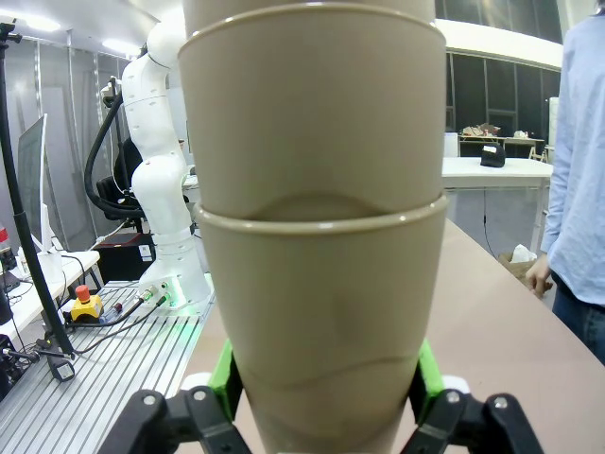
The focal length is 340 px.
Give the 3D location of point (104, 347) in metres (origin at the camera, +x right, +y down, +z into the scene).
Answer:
(-0.481, 0.263, 0.696)

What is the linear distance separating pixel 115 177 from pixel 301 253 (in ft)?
9.998

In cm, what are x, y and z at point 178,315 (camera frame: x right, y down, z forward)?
(-32.3, 19.8, 82.4)

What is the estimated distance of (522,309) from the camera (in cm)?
49.6

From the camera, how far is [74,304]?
30.66 inches

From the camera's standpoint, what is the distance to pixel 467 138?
17.287 ft

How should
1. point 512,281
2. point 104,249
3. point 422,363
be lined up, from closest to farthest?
point 422,363 → point 512,281 → point 104,249

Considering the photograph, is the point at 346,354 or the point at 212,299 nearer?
the point at 346,354

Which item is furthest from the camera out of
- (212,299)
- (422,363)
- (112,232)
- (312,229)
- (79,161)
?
(112,232)

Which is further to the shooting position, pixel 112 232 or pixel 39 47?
pixel 112 232

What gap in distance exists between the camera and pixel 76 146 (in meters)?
3.394

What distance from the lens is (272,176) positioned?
0.064 m

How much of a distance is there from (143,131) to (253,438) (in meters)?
0.643

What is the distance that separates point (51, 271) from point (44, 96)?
3300mm

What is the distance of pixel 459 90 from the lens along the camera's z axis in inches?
213.14

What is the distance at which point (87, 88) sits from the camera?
3470mm

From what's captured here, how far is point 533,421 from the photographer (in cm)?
28.8

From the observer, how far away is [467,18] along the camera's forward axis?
4902 mm

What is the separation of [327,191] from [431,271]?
3.8cm

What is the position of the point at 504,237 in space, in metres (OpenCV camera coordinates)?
(1.921, -0.011, 2.849)

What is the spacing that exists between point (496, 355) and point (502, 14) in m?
7.107

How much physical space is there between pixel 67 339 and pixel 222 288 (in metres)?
0.636

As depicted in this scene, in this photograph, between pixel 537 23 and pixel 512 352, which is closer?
pixel 512 352
